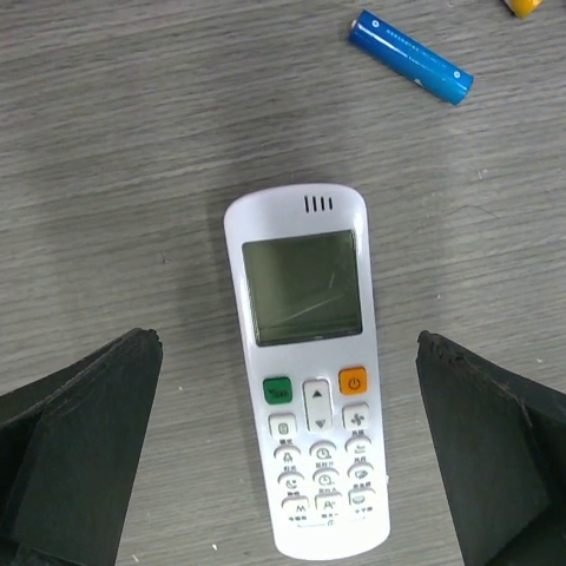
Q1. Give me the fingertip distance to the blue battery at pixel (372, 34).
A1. 10.0 centimeters.

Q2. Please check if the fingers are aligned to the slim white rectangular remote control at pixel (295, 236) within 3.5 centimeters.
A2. Yes.

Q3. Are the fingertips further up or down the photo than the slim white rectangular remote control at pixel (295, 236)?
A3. Down.

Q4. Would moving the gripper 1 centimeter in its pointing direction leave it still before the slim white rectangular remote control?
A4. Yes.

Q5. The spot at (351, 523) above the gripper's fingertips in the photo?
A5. No.

